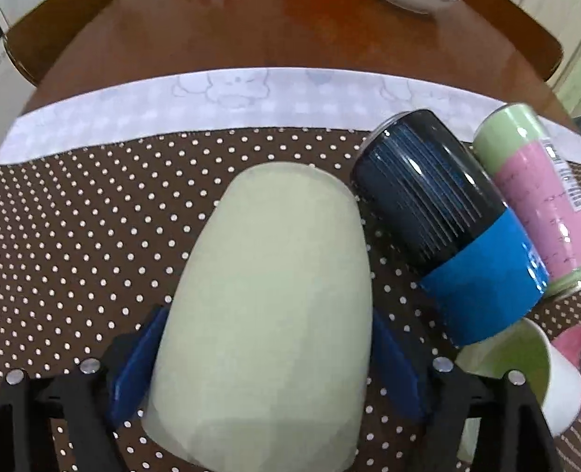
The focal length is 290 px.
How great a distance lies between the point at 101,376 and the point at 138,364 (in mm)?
13

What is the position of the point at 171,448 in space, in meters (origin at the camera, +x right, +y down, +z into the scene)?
(-0.034, 0.065, 0.064)

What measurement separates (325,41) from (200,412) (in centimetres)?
32.4

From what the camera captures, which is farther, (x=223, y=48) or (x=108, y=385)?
(x=223, y=48)

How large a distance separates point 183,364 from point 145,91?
0.235 meters

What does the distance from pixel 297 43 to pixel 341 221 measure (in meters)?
0.237

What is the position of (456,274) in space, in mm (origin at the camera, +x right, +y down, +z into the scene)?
(74, 17, 113)

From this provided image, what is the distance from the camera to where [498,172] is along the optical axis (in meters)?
0.164

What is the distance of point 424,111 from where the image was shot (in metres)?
0.130

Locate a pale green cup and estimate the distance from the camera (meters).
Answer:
[272,315], 0.082 meters

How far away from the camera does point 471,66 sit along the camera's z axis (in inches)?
10.92

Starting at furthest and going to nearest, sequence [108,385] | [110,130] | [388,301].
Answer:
1. [110,130]
2. [388,301]
3. [108,385]

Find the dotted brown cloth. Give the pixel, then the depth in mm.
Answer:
[75, 245], 151 mm

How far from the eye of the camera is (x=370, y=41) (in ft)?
0.869

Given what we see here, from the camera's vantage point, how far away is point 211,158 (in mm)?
182

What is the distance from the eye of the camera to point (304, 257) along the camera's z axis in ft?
0.302

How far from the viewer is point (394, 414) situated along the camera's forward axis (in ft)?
0.422

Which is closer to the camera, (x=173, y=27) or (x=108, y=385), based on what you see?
(x=108, y=385)

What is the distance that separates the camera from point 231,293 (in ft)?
0.286
